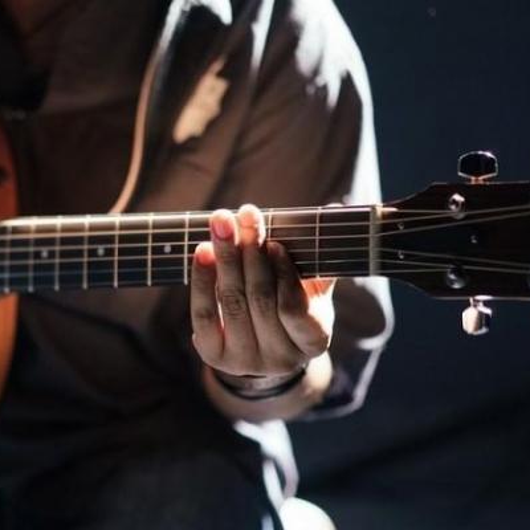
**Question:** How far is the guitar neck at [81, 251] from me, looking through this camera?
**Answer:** 3.9 feet.

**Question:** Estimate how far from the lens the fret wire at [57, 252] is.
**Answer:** 4.0 feet.

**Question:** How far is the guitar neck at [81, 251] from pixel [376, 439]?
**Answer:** 1.7 feet.

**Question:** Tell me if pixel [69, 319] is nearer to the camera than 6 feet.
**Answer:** Yes.

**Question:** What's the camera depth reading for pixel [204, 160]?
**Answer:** 4.2 feet.

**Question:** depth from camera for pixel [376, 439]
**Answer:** 5.2 feet.

